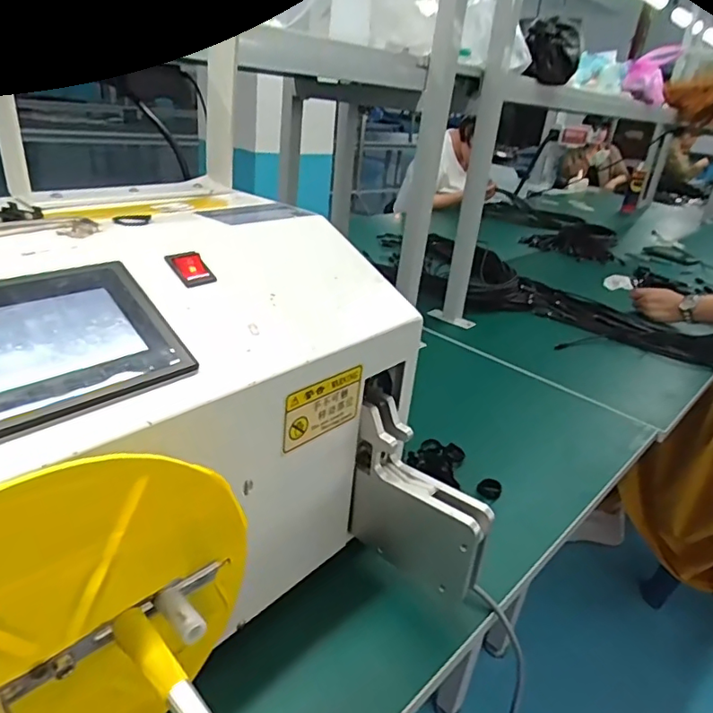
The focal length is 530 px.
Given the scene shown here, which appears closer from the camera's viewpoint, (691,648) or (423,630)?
(423,630)

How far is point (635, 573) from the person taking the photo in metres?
1.454

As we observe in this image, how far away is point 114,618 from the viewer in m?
0.256

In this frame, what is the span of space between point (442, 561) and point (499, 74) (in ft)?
2.486

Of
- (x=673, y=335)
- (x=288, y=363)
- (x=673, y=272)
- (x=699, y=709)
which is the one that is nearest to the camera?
(x=288, y=363)

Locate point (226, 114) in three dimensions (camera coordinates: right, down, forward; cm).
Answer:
(-12.6, -23.4, 51.5)

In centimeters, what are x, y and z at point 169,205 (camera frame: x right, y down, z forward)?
(-16.9, -13.5, 47.9)

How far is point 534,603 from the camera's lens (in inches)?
50.62

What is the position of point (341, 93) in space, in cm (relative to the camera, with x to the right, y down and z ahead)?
(-2.7, -45.8, 92.9)

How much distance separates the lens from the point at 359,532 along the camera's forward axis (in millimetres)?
495

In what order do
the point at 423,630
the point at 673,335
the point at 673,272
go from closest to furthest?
the point at 423,630 < the point at 673,335 < the point at 673,272

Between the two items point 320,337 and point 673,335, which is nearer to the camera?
point 320,337

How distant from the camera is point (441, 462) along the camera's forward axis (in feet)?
2.091

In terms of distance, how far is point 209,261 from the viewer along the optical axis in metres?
0.392

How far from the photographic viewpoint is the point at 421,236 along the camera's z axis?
871 mm

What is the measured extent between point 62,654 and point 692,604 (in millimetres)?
1391

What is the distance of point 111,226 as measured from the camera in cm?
40.0

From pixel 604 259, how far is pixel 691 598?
906mm

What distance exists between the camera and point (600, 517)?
1492 millimetres

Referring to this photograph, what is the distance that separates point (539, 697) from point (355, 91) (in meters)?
1.362

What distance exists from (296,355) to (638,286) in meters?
1.121

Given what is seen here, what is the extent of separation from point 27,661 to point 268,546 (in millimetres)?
250

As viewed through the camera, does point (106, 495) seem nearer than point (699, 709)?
Yes
